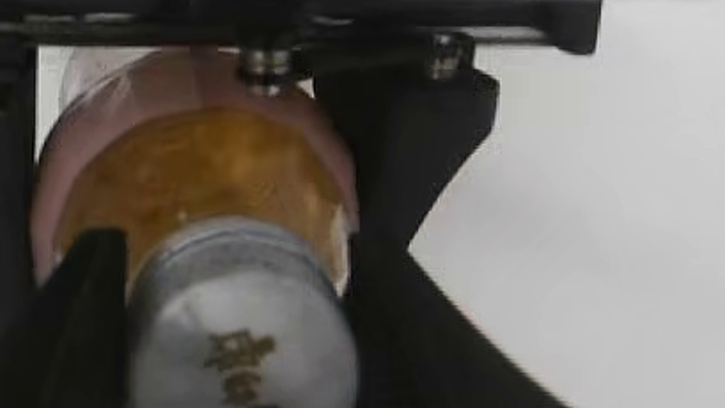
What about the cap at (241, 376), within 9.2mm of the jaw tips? No.
